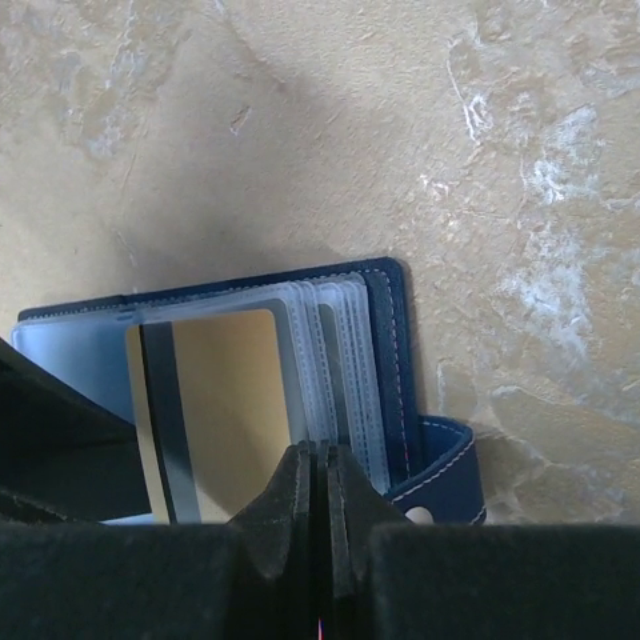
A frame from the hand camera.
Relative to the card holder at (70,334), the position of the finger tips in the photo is lower.
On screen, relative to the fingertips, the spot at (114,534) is lower.
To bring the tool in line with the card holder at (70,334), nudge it left.
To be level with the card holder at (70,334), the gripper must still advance 6.0cm.
